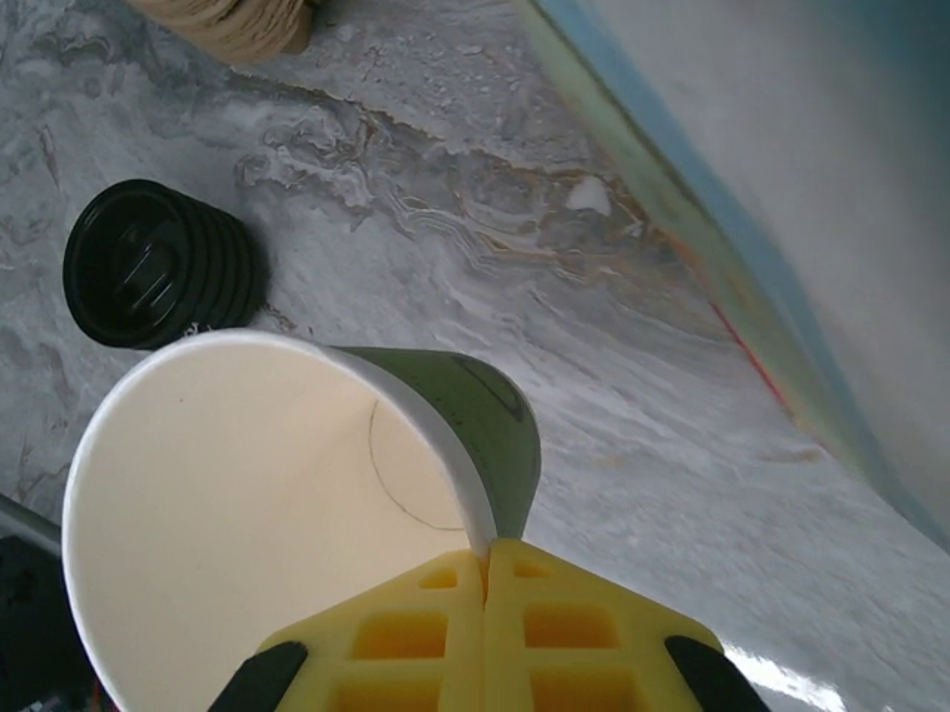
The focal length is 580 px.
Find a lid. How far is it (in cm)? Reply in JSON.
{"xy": [156, 266], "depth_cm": 32.8}
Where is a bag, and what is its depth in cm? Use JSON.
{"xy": [772, 192], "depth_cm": 25.0}
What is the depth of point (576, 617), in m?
0.071
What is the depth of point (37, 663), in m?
0.357
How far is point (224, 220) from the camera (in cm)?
32.6
